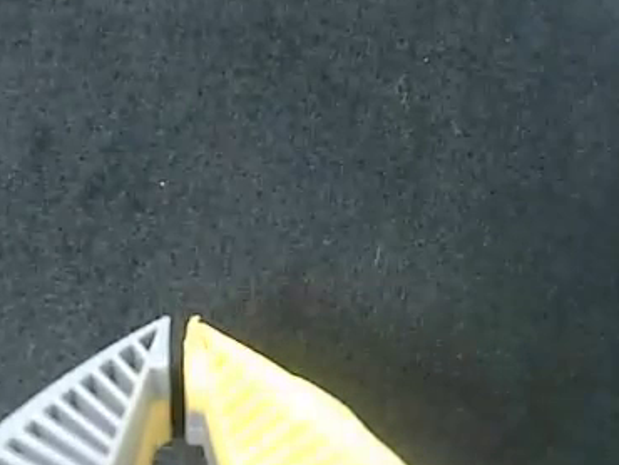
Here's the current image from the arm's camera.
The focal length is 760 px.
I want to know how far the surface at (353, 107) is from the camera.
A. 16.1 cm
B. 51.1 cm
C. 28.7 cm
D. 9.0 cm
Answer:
A. 16.1 cm
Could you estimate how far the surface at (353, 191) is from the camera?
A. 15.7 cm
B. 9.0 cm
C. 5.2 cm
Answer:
A. 15.7 cm
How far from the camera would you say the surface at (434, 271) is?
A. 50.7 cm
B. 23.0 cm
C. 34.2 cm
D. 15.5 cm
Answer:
D. 15.5 cm
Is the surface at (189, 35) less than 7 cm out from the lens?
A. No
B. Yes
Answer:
A. No
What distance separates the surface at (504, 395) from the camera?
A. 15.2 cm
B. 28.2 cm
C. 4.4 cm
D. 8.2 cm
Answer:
A. 15.2 cm
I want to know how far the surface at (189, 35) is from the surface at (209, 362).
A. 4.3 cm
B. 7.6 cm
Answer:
B. 7.6 cm
